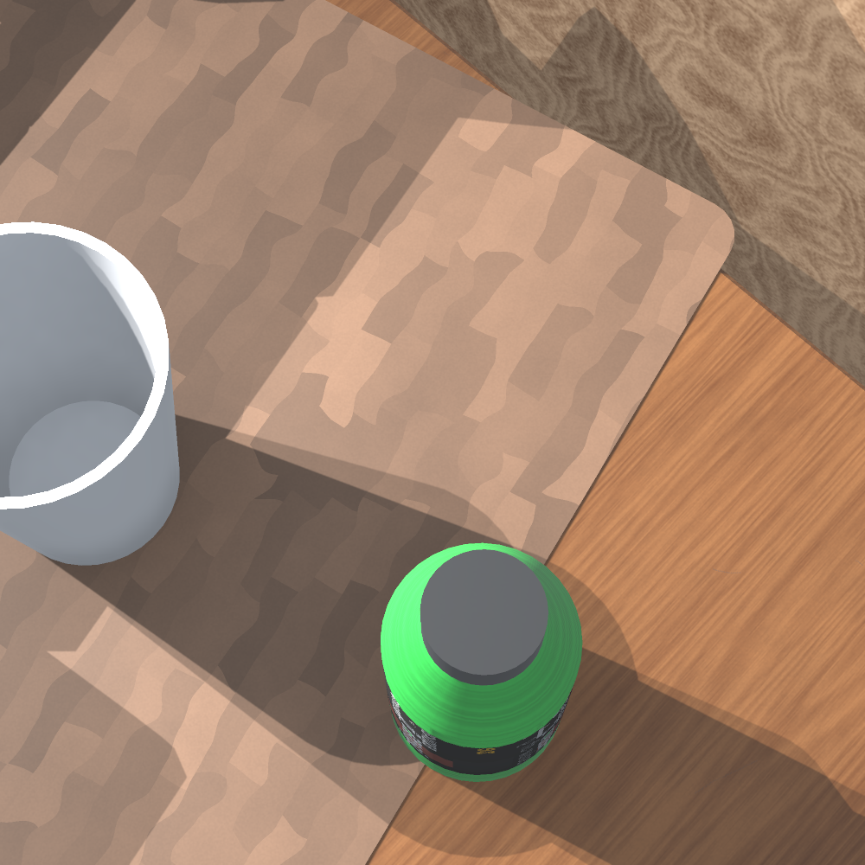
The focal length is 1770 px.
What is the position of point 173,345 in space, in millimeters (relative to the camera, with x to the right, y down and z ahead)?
(-80, -27, 549)

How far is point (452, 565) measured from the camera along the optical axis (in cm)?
41.7

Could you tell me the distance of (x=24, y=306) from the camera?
1.590 feet

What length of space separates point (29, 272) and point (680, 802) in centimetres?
23.3

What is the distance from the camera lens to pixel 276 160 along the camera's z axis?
56.9 cm

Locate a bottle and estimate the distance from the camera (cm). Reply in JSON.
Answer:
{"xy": [479, 660], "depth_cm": 41.0}

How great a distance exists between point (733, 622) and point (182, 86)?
247 mm

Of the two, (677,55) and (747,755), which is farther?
(677,55)

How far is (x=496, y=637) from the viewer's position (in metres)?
0.411

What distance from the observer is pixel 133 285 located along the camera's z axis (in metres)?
0.449

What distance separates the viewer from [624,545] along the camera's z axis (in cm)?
52.8

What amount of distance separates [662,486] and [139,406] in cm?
15.9

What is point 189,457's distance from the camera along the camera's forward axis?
1.762 feet

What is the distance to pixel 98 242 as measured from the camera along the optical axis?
452 millimetres

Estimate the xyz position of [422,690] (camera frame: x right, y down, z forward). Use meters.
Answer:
(-0.002, 0.063, 0.432)

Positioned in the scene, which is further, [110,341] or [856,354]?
[856,354]

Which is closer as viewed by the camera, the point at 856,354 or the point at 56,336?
the point at 56,336

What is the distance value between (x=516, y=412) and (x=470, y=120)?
0.332 ft
